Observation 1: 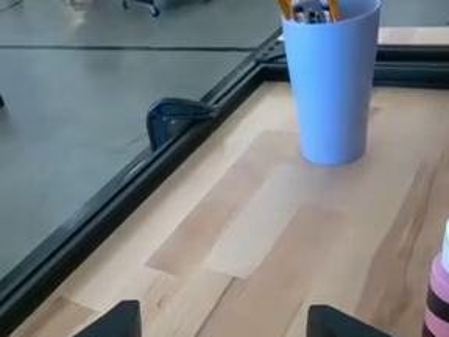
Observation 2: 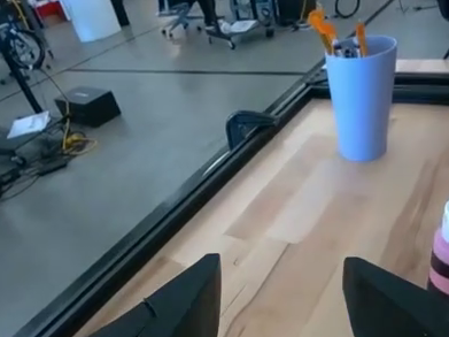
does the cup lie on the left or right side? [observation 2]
right
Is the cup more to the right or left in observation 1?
right
